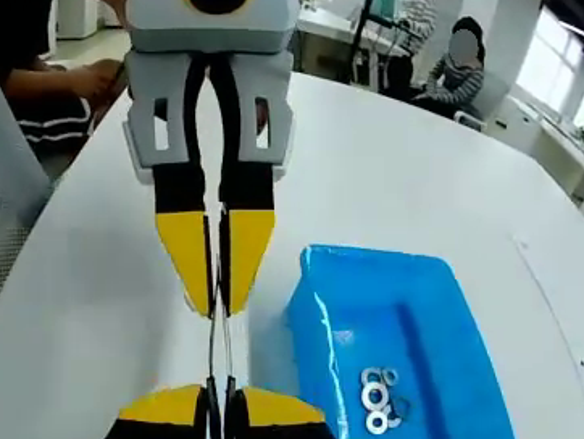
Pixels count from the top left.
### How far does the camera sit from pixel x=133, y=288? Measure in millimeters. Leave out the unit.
206

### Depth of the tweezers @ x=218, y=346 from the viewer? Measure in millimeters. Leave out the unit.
195

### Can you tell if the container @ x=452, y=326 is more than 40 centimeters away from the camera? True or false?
False

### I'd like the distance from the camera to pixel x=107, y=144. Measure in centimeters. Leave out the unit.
32.1

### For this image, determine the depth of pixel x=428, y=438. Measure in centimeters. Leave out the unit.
18.0

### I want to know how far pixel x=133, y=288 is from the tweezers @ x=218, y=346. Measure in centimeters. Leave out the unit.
7.0

